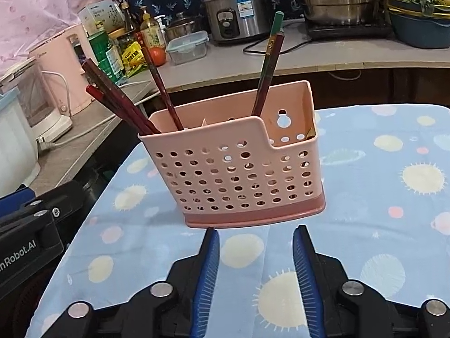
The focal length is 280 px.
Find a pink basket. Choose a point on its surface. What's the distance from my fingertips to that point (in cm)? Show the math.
Where the fingertips would meet: at (258, 244), depth ≈ 12.9 cm
Pink basket: at (239, 170), depth ≈ 29.1 cm
Ahead = object depth - fingertip depth = 29.1 - 12.9 = 16.2 cm
Right of the fingertips ≈ -1.7 cm
Down from the fingertips ≈ -3.3 cm
Total distance = sqrt(ahead^2 + right^2 + down^2) = sqrt(16.2^2 + (-1.7)^2 + (-3.3)^2) = 16.6 cm
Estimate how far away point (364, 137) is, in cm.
42.8
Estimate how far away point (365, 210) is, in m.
0.315
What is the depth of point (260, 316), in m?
0.245
